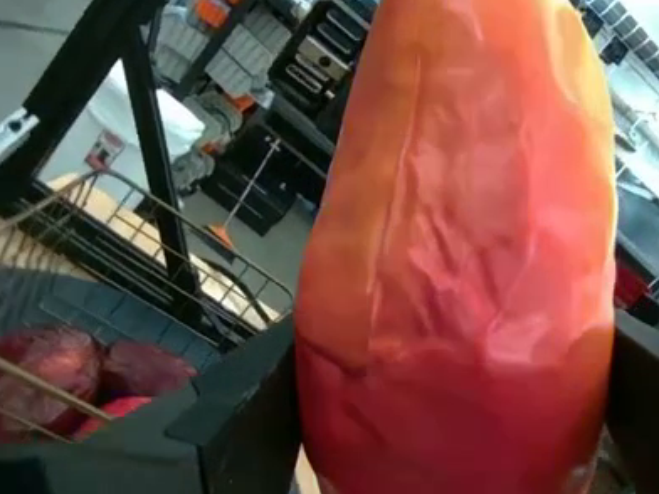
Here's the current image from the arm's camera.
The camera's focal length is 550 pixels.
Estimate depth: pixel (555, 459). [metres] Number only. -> 0.079
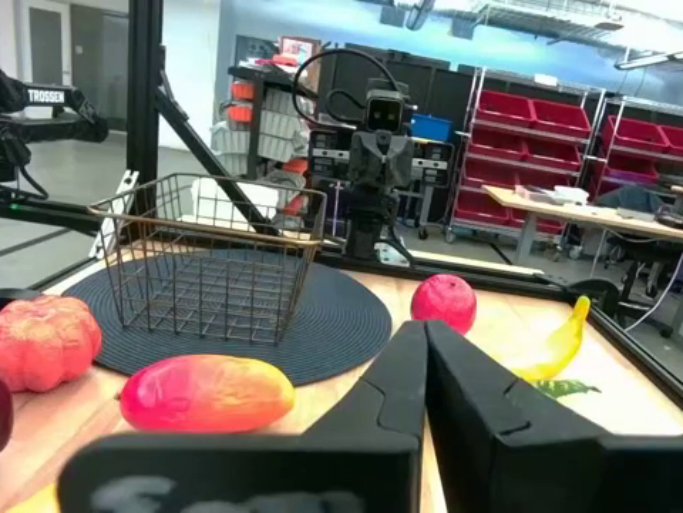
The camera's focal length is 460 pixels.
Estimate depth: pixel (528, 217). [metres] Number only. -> 2.639
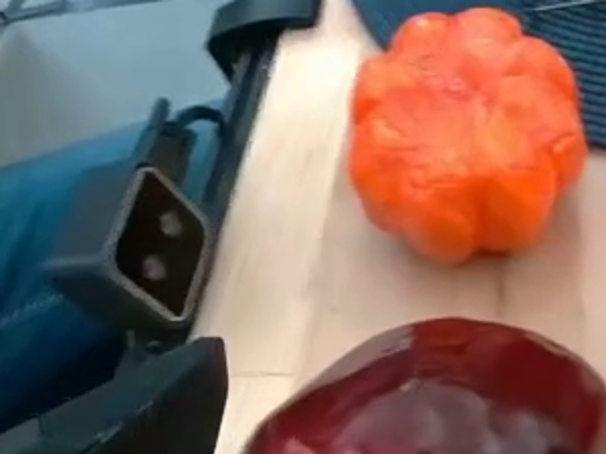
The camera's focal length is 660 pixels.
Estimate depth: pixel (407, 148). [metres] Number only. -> 0.188
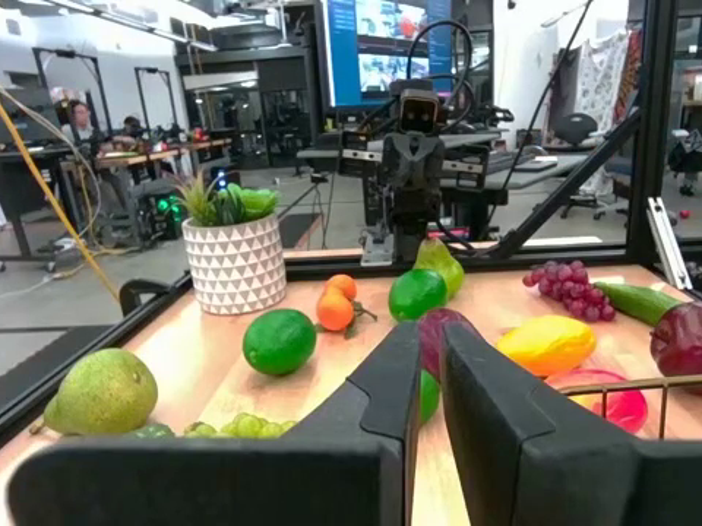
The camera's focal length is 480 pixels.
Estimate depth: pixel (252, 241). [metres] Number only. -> 0.643
